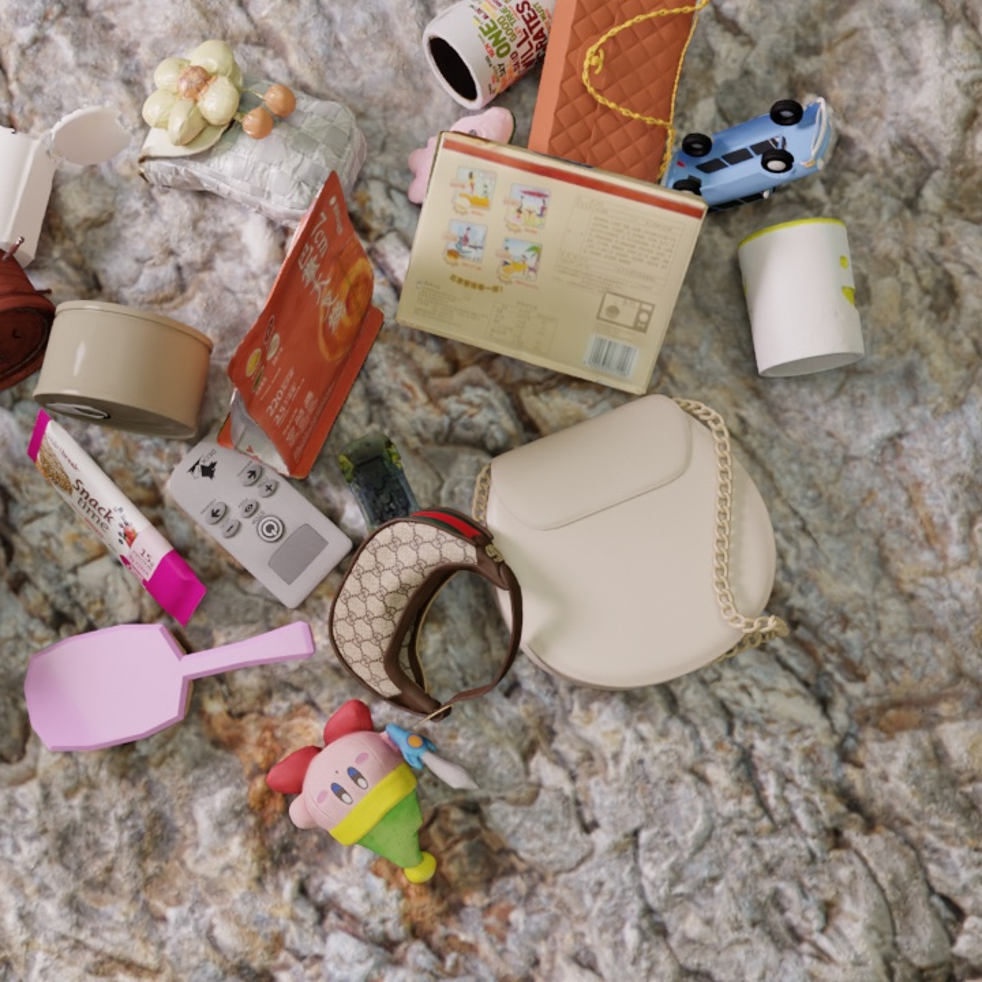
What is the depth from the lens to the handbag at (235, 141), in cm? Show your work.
Edge pixels: (143, 101), (359, 173)
True span across the line of sight ≈ 18.1 cm
Span in the image = √((359 - 143)² + (173 - 101)²) = 228 px
Focal length ≈ 1250 px
Distance from the camera = focal length · true span / span in the image = 1250 · 18.1 / 228 = 99.2 cm
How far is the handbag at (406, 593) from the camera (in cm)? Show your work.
Edge pixels: (427, 509), (427, 721)
True span across the line of sight ≈ 15.9 cm
Span in the image = 721 - 509 = 212 px
Distance from the camera = focal length · true span / span in the image = 1250 · 15.9 / 212 = 93.8 cm
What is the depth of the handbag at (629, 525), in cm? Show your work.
Edge pixels: (521, 631), (775, 539)
True span across the line of sight ≈ 20.6 cm
Span in the image = √((775 - 521)² + (631 - 539)²) = 270 px
Distance from the camera = focal length · true span / span in the image = 1250 · 20.6 / 270 = 95.4 cm
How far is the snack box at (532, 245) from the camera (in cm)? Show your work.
Edge pixels: (417, 222), (677, 299)
True span across the line of sight ≈ 21.1 cm
Span in the image = √((677 - 417)² + (299 - 222)²) = 271 px
Distance from the camera = focal length · true span / span in the image = 1250 · 21.1 / 271 = 97.3 cm
